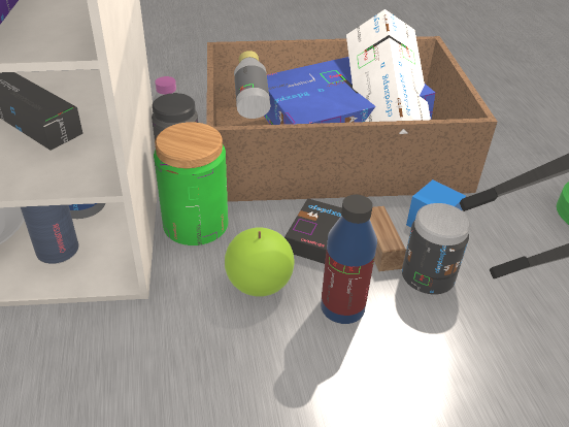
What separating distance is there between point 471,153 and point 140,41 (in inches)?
18.21

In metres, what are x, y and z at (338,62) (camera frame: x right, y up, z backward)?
(0.084, 0.236, -0.941)

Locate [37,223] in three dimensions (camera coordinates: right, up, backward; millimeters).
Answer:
(-287, -11, -682)

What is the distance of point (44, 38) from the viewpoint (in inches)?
21.02

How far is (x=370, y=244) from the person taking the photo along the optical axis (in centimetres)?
62.1

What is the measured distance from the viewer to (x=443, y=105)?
966 mm

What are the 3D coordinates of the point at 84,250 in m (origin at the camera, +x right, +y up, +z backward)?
(-0.255, -0.047, -0.752)

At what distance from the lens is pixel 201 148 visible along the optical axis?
2.299 ft

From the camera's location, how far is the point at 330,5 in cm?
139.2

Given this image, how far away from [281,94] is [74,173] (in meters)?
0.35

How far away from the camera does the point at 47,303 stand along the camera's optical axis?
0.69m

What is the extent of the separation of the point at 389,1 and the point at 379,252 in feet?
2.88

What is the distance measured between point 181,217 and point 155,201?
4.04 inches

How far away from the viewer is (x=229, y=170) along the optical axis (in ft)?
2.66

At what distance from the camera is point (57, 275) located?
71.7 centimetres

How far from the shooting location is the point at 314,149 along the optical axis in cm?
80.1
